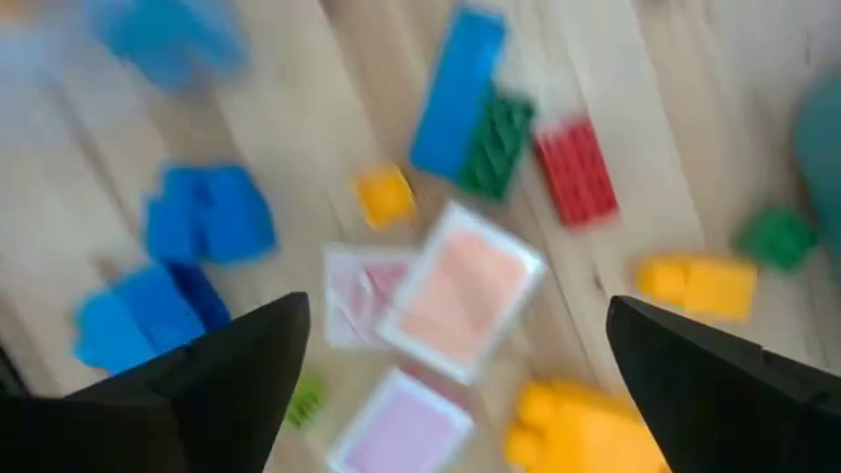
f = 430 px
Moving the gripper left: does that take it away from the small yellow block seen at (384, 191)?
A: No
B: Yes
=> A
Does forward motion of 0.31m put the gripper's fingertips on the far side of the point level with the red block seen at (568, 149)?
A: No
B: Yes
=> B
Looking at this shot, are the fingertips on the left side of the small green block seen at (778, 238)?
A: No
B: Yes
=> B
